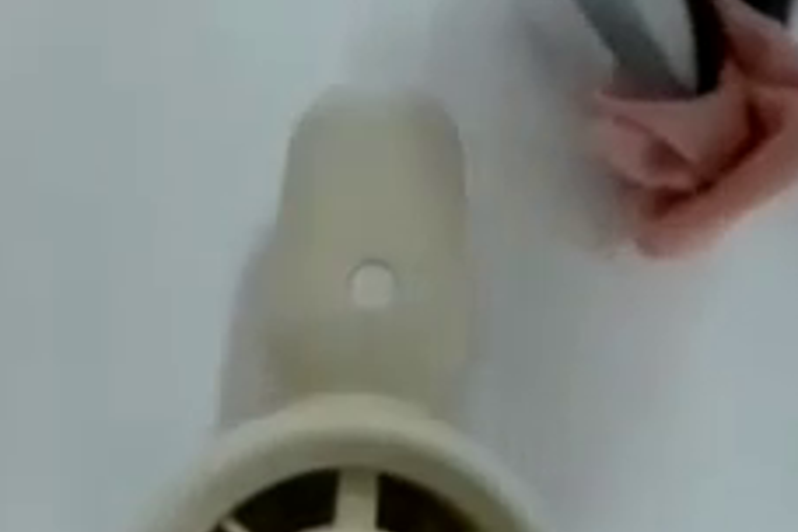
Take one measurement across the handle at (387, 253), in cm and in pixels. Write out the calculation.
Real size ≈ 4.0 cm
Edges: (267, 253), (463, 253)
Apparent size = 463 − 267 = 196 px
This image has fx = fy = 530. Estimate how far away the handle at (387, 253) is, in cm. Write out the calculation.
Distance from the camera = focal length × real size ÷ apparent size = 530 × 4.0 ÷ 196 = 10.8 cm
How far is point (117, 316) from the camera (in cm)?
12.5
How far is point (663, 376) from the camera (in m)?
0.123
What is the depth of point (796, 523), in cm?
11.0
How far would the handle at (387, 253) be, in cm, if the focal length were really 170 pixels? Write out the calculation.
Distance from the camera = focal length × real size ÷ apparent size = 170 × 4.0 ÷ 196 = 3.5 cm
